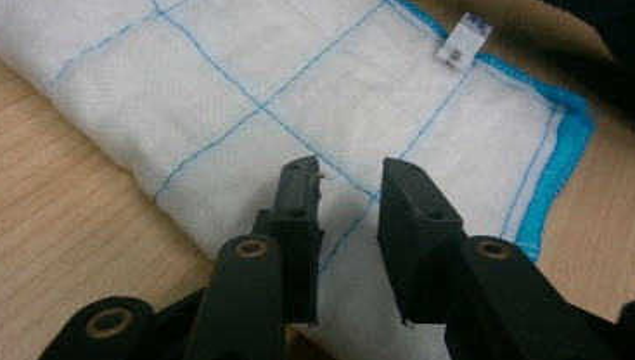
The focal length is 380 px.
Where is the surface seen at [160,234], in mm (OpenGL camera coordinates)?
(-43, -15, -103)

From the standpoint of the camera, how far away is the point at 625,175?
0.509 ft

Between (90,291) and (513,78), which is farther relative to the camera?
(513,78)

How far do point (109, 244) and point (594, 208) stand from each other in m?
0.166

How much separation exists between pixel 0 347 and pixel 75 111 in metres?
0.064

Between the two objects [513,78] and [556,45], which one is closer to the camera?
[513,78]

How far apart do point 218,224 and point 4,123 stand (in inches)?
2.79

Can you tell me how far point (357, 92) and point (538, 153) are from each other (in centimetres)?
7.7

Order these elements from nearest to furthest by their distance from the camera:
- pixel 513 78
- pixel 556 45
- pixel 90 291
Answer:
1. pixel 90 291
2. pixel 513 78
3. pixel 556 45

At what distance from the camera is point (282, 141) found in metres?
0.127

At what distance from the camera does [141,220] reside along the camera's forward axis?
0.103 m

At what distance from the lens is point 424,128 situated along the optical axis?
0.471ft

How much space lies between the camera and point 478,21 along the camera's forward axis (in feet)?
0.498

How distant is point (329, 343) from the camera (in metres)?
0.091

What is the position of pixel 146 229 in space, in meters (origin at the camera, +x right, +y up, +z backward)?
(-0.047, -0.014, -0.102)

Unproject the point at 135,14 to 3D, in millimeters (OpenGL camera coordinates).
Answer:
(-64, 58, -131)

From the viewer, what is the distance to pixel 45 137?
0.359 ft

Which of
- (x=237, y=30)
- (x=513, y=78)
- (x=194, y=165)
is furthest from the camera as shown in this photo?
(x=513, y=78)

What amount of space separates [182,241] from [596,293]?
0.132m

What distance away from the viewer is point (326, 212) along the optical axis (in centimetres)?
10.2

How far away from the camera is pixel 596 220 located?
0.456 feet

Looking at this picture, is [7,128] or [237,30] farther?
[237,30]

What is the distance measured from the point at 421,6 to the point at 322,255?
144 millimetres
